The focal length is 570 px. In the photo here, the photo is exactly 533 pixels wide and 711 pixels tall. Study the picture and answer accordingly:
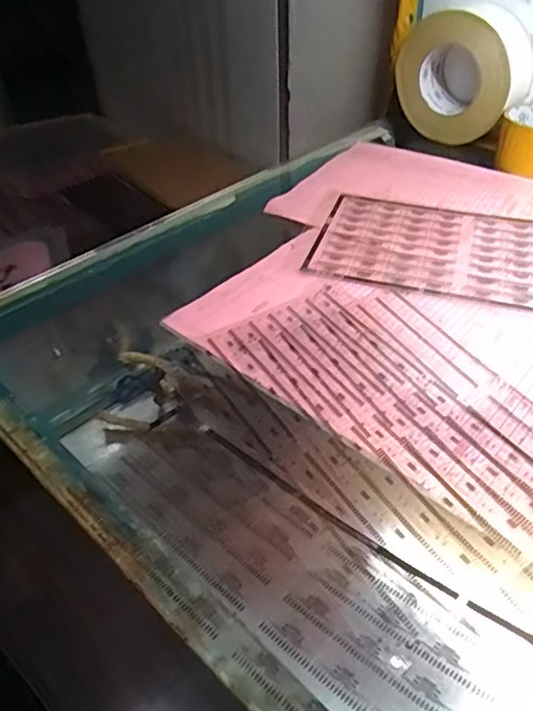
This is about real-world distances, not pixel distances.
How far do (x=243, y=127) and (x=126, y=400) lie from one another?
78.5 cm

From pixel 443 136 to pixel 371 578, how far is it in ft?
1.867

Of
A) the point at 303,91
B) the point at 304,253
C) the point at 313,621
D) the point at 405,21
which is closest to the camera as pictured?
the point at 313,621

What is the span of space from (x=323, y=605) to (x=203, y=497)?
86 millimetres

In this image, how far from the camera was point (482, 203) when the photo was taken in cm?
57.4

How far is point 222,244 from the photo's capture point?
657 millimetres

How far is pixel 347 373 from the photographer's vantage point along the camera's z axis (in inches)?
15.46

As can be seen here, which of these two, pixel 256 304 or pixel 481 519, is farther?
pixel 256 304

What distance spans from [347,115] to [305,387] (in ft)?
2.090

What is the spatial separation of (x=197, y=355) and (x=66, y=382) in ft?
0.793

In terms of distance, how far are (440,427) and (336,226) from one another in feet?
0.812

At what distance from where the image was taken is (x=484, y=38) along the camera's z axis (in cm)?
59.3

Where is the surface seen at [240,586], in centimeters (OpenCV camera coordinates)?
(-1.3, 11.2, 28.0)

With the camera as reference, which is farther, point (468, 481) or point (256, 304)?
point (256, 304)

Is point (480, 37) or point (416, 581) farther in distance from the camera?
point (480, 37)

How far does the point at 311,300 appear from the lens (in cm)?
45.4

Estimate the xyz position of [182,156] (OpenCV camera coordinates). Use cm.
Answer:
(-17.5, -41.7, 119.5)

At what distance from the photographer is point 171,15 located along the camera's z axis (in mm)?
1055

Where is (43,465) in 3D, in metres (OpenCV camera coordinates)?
(-0.133, 0.066, 0.350)

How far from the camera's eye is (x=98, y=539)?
314 mm

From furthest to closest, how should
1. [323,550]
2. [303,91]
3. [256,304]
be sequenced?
[303,91] > [256,304] > [323,550]

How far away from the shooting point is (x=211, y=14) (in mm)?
984

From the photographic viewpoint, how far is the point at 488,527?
0.991 feet
